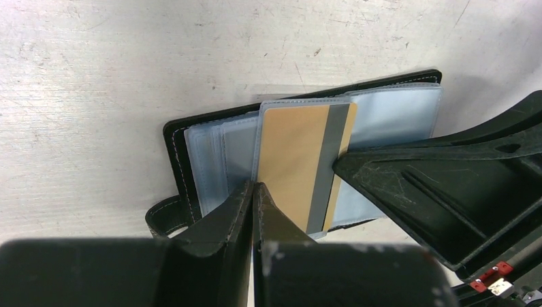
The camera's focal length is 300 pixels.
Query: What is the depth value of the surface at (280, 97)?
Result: 15 centimetres
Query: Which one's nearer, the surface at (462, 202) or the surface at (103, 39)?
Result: the surface at (103, 39)
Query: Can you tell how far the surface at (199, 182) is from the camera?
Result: 14 centimetres
